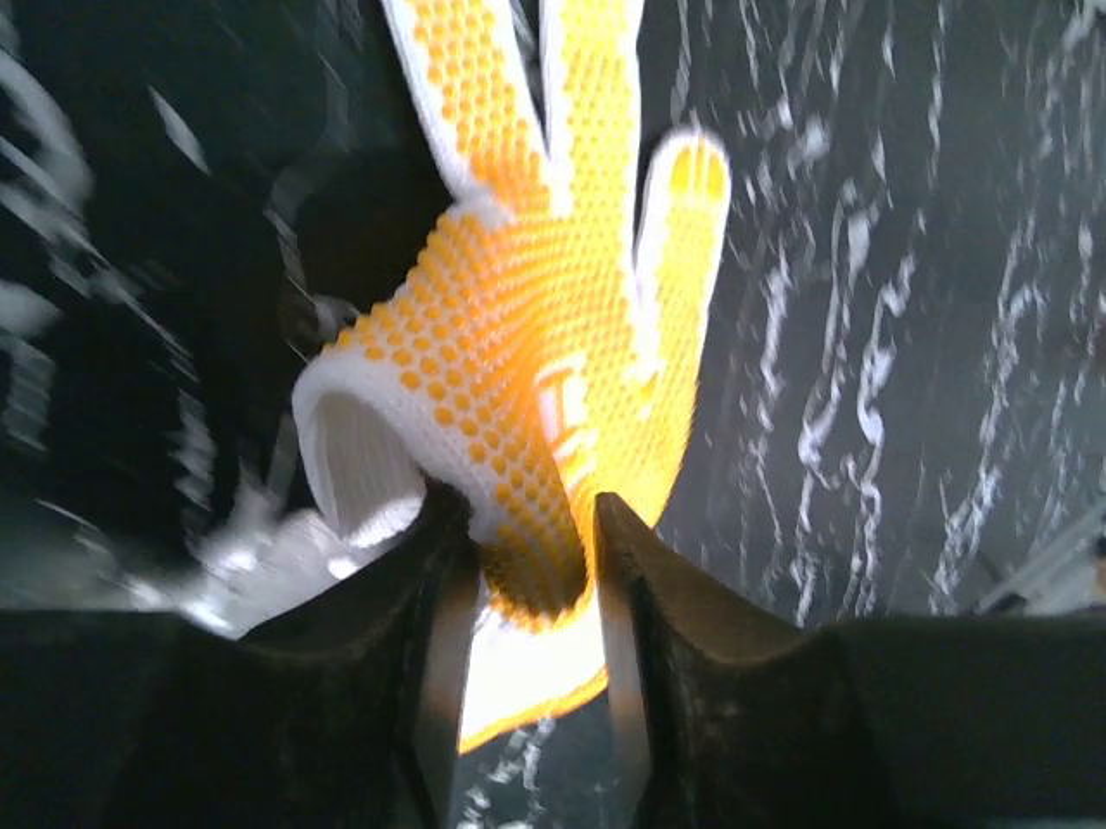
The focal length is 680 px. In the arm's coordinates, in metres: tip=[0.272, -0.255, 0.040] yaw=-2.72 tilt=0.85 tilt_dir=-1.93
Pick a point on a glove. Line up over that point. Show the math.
Glove: pixel (553, 311)
Spot straight below the gripper: (536, 505)
Offset right in the picture ≈ 0.014 m
Offset up in the picture ≈ 0.040 m
Picture right, in the arm's axes = (cos(yaw), sin(yaw)) = (cos(-2.72), sin(-2.72)) = (-0.912, -0.409)
Picture up, in the arm's axes = (-sin(yaw), cos(yaw)) = (0.409, -0.912)
Move = offset right × picture right + offset up × picture up = 0.014 × (-0.912, -0.409) + 0.040 × (0.409, -0.912) = (0.004, -0.042) m
New position = tip + move = (0.272, -0.255) + (0.004, -0.042) = (0.276, -0.297) m
Distance to move = √(0.004² + (-0.042)²) = 0.042 m
Lined up before the move (within 0.02 m)? 0.042 ≥ 0.02, so no
